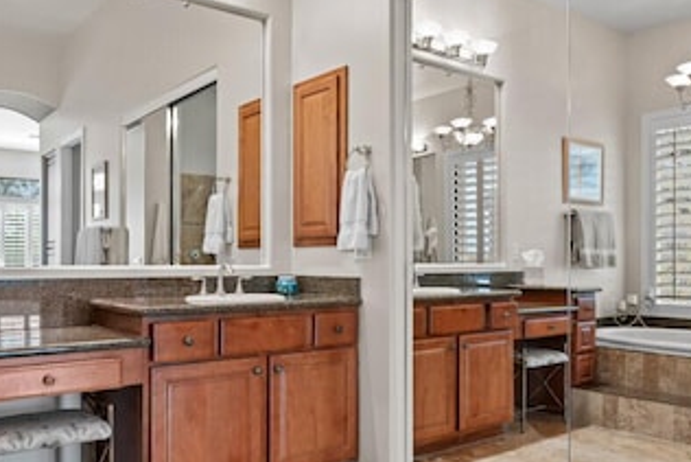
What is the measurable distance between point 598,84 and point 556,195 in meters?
0.47

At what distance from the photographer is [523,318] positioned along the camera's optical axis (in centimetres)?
296

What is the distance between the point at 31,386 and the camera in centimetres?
220

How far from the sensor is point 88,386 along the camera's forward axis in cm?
235

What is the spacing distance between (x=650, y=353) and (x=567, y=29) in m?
1.34

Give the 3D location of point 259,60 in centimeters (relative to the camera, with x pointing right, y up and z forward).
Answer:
(-51, 96, 367)

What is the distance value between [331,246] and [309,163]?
0.49 m

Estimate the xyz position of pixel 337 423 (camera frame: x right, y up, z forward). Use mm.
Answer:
(-50, -963, 3177)

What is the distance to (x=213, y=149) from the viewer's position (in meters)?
3.47

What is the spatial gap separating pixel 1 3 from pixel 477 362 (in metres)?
2.72

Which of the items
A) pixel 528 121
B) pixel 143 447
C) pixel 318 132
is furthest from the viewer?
pixel 318 132

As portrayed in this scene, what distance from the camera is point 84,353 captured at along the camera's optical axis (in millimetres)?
2343

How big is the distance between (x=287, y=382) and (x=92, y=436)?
3.11 feet

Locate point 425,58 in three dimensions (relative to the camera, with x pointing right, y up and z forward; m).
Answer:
(0.36, 0.82, 3.23)

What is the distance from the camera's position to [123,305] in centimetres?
265

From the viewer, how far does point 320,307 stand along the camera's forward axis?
313 centimetres

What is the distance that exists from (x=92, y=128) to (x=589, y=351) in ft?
7.93

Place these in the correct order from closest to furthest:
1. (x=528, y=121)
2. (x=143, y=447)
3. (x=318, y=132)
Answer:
1. (x=143, y=447)
2. (x=528, y=121)
3. (x=318, y=132)

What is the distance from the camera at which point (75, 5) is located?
2.94 meters

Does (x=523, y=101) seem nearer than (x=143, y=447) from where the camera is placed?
No

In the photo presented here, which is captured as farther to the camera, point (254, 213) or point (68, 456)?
point (254, 213)

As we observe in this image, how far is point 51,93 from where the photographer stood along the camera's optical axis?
2848 mm

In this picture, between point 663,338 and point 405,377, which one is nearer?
point 663,338
